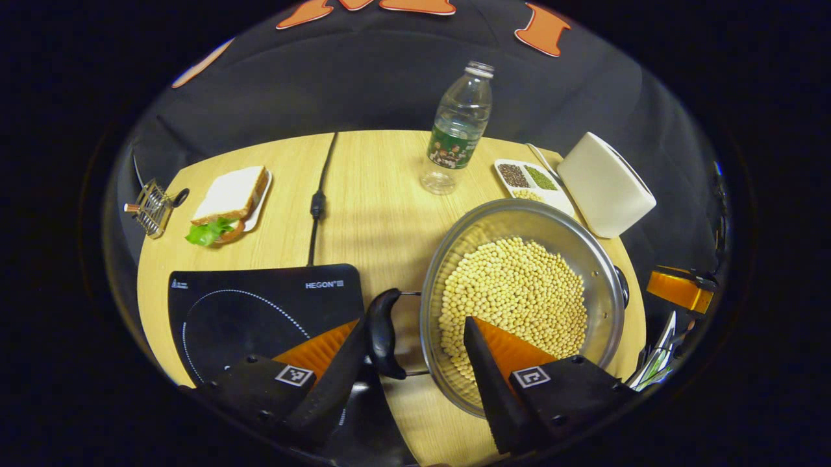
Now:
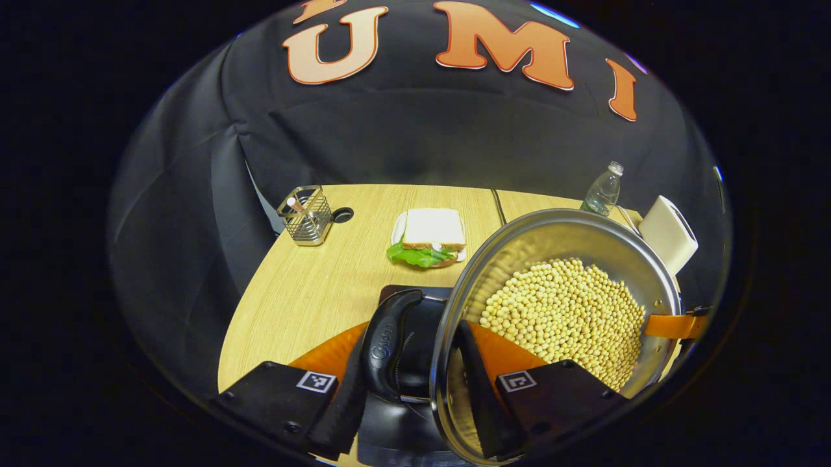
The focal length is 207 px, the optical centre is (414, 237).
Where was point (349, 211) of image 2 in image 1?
[187, 192]
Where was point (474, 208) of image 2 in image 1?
[300, 157]
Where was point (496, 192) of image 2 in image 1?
[339, 134]
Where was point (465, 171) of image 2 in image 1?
[307, 119]
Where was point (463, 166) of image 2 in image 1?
[303, 114]
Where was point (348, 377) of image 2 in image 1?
on the gripper
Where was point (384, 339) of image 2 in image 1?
on the gripper
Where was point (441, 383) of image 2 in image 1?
on the gripper
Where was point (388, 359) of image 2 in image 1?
on the gripper
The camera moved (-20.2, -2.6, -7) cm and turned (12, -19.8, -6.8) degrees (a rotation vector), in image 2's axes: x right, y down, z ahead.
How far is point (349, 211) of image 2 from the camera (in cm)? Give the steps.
Match in image 1: (187, 192)
Lens distortion: too large to triangulate
Depth ~ 44.2 cm
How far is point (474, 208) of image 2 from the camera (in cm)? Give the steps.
Match in image 1: (300, 157)
Lens distortion: too large to triangulate
Depth ~ 44.6 cm
